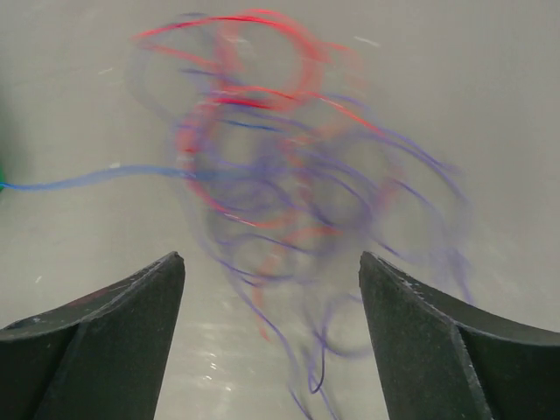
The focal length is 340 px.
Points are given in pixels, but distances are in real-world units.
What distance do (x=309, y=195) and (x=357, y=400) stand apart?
6.77 inches

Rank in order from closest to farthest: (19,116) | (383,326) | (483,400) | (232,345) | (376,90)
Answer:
(483,400) < (383,326) < (376,90) < (232,345) < (19,116)

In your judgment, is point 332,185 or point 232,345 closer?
point 332,185

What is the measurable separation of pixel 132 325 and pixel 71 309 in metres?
0.02

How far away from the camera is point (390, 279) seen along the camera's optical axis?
0.11m

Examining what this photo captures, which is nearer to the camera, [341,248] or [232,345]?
[341,248]

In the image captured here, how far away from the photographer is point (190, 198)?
1.082 ft

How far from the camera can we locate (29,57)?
404 mm

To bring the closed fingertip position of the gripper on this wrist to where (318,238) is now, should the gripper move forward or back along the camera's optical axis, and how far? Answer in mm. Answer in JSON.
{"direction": "forward", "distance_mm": 142}

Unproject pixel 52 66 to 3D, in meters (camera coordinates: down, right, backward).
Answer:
(-0.169, -0.263, -0.392)

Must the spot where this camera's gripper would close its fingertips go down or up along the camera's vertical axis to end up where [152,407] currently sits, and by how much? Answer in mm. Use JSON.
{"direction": "down", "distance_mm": 42}

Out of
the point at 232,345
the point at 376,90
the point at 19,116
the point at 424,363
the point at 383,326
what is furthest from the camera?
the point at 19,116

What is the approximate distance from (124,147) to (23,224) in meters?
0.16

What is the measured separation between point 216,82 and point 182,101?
1.58 inches

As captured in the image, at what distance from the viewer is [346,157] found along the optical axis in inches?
11.32

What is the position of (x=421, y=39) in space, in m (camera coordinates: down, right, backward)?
(-0.140, 0.114, -0.275)

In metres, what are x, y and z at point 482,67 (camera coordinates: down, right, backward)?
(-0.112, 0.156, -0.261)

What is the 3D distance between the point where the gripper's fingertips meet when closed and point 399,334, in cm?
6.4

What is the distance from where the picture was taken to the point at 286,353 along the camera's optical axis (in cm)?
29.4

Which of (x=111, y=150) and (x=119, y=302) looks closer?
(x=119, y=302)

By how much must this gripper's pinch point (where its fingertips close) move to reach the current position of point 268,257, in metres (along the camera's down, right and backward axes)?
(0.019, -0.007, -0.154)

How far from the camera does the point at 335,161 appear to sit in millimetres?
290

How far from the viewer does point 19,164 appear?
15.78 inches

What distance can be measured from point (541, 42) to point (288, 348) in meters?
0.31

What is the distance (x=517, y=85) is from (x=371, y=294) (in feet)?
0.74

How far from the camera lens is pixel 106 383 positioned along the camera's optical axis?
0.264ft

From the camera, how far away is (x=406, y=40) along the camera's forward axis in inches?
10.95
